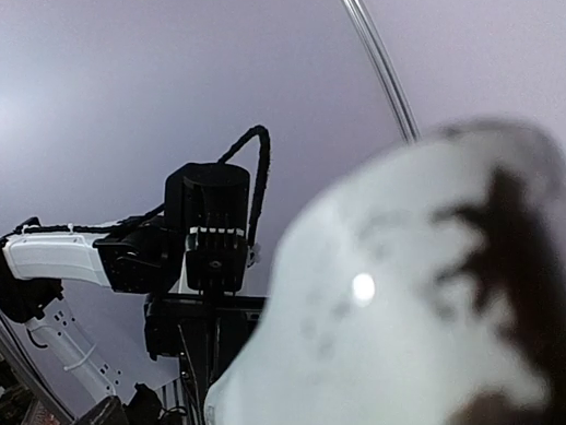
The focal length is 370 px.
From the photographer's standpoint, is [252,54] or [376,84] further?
[376,84]

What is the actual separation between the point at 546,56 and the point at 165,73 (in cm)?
65.7

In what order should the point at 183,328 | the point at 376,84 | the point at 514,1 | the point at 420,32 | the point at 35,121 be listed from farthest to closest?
the point at 376,84
the point at 420,32
the point at 35,121
the point at 514,1
the point at 183,328

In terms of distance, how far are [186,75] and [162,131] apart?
0.118 metres

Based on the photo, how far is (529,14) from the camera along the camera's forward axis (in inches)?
16.26

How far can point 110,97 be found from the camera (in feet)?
2.067

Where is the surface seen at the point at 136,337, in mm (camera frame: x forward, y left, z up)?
(721, 313, -264)

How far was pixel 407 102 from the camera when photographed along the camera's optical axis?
0.800m

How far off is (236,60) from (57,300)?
0.541 metres

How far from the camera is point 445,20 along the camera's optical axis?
0.569 metres

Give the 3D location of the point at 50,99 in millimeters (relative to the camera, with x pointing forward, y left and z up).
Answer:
(591, 438, 218)

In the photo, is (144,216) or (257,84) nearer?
(144,216)

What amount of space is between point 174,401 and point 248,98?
2.104 ft

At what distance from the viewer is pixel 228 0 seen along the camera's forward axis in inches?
26.30

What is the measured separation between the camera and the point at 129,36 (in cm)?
62.0

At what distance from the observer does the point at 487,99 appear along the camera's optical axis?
0.581m

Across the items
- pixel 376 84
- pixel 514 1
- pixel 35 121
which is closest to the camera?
pixel 514 1

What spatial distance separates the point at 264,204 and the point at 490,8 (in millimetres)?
560

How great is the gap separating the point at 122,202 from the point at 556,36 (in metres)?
0.783

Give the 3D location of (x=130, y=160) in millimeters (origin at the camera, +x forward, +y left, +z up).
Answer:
(661, 287, 101)

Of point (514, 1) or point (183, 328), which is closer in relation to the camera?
point (183, 328)

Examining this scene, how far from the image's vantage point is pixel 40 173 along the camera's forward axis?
0.606 metres

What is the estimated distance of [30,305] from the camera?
0.410m
